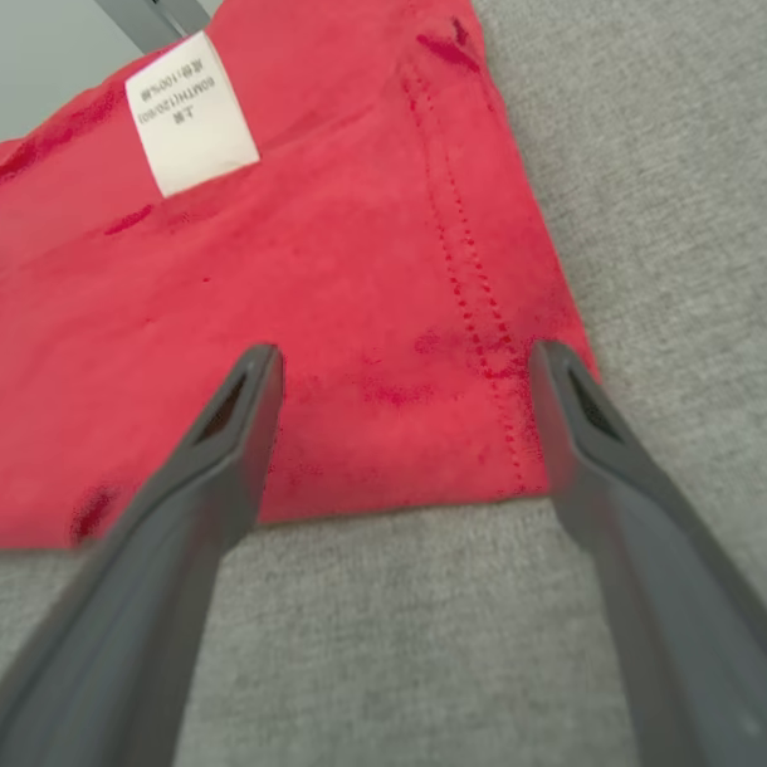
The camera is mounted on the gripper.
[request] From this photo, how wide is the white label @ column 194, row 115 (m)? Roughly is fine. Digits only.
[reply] 0.03
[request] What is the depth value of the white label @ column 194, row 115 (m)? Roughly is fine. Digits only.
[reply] 0.16
